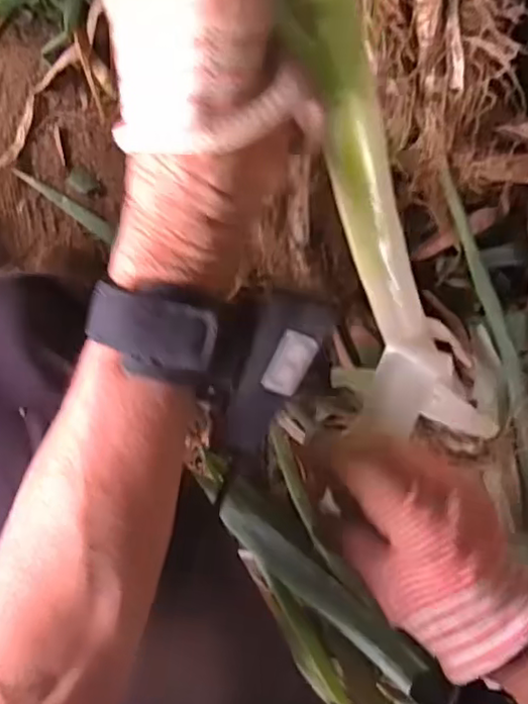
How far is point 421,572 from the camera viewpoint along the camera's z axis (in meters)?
0.30

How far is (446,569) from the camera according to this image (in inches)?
11.68

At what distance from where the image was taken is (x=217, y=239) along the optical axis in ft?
0.77

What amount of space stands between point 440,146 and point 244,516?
365 millimetres

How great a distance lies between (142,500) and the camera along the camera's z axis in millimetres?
239

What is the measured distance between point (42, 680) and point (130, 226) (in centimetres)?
17.6

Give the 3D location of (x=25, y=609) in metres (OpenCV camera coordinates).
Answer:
(-0.094, 0.102, 0.227)

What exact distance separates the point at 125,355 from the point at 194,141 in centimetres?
7.5

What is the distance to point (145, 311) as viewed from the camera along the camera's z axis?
0.739ft

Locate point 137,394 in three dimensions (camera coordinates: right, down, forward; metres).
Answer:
(-0.049, 0.017, 0.232)

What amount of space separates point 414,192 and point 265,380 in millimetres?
447

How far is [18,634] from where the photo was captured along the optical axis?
0.734 ft

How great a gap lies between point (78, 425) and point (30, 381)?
0.144 ft

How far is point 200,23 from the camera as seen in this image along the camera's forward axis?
19.7 centimetres

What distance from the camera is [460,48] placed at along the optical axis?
55.7cm

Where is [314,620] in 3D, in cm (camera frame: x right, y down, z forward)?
(4.2, 26.5, 61.7)

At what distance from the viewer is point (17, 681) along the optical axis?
0.717 feet

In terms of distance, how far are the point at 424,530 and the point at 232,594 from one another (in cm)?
10.1
